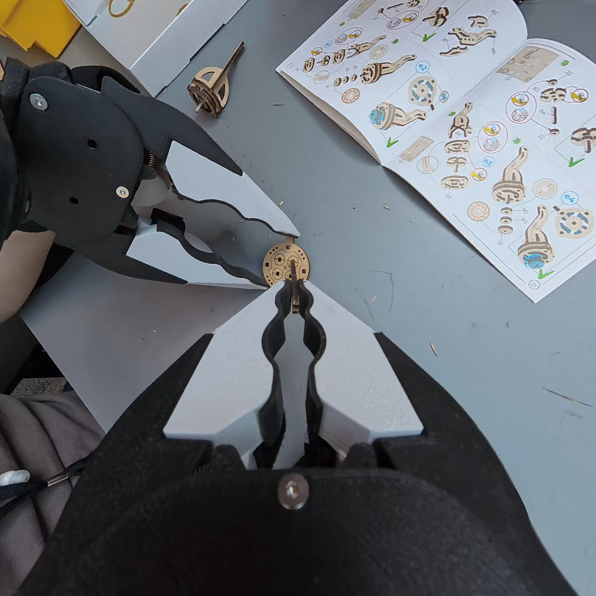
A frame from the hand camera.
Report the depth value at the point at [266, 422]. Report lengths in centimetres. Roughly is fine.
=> 7 centimeters
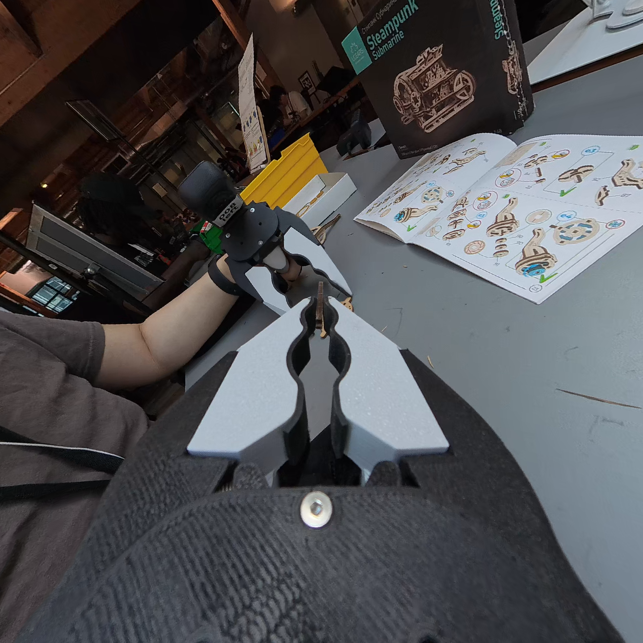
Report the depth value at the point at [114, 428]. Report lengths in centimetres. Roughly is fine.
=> 33 centimeters
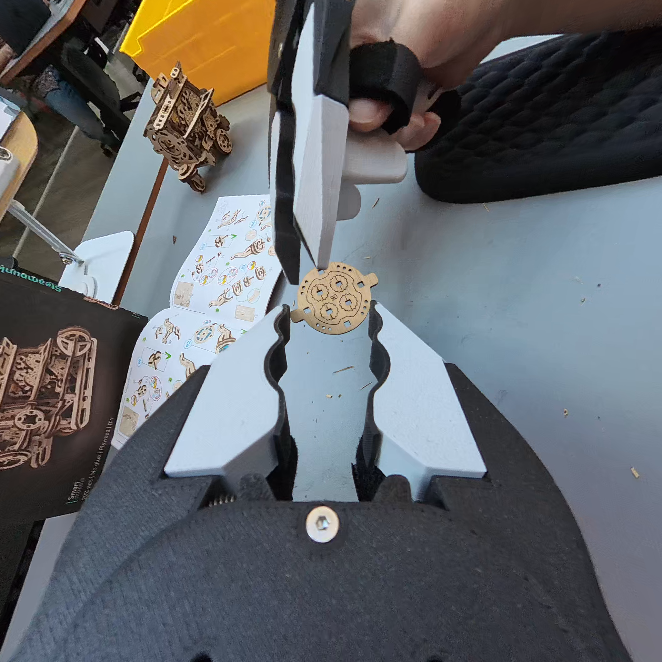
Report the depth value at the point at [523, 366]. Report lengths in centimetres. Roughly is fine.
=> 17 centimeters
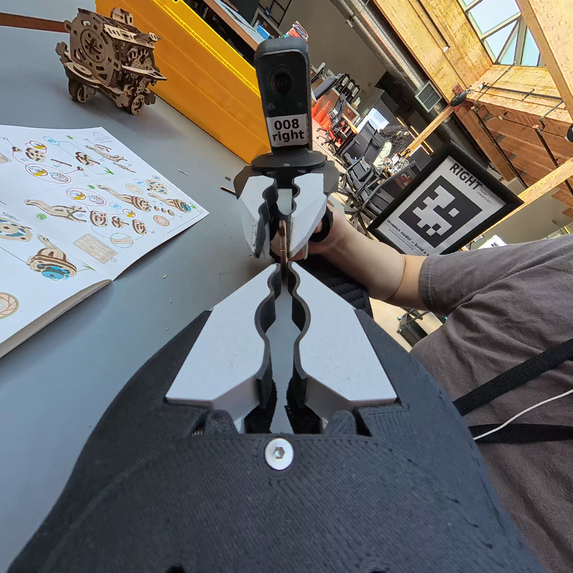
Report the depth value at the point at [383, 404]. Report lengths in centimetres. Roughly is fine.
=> 6 centimeters
